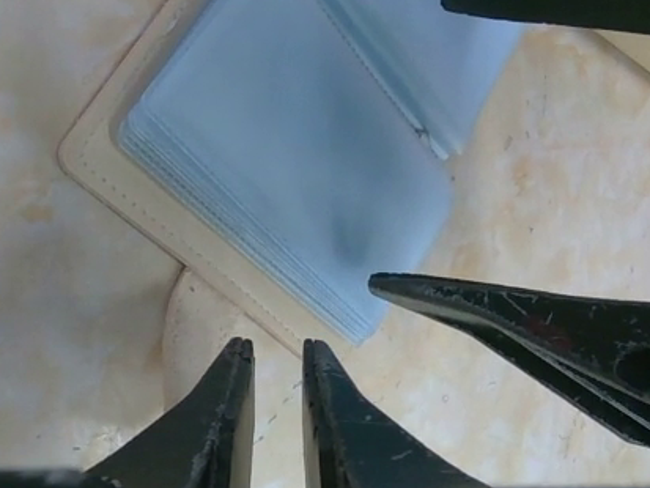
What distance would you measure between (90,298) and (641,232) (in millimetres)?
275

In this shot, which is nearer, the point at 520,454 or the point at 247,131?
the point at 247,131

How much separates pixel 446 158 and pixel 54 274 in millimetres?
134

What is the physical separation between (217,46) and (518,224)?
0.150 meters

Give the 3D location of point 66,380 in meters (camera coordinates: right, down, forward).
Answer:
(-0.058, 0.031, 0.148)

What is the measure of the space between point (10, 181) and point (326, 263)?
0.280ft

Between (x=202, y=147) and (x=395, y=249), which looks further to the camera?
(x=395, y=249)

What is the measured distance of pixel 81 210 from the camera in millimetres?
148

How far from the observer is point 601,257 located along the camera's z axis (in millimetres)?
311

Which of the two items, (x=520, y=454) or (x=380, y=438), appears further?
(x=520, y=454)

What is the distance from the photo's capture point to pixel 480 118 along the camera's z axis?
24.5 centimetres

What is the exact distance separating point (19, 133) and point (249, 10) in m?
0.061

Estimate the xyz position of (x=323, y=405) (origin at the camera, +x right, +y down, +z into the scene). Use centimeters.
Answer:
(0.0, 2.5, 10.4)

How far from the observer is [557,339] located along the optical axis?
0.133m

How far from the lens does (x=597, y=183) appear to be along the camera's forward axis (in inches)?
11.94

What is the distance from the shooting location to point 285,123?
6.93 inches

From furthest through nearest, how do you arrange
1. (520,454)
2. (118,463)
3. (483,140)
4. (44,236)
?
1. (520,454)
2. (483,140)
3. (44,236)
4. (118,463)

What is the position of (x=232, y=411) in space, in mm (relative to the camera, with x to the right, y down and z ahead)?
(-14, 25, 100)

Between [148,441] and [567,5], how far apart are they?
16.0 cm

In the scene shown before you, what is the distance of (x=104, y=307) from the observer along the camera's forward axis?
0.503ft

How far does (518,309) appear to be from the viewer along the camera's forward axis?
0.463 ft

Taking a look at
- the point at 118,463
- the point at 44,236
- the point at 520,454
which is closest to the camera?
the point at 118,463

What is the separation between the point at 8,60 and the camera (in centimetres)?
13.6
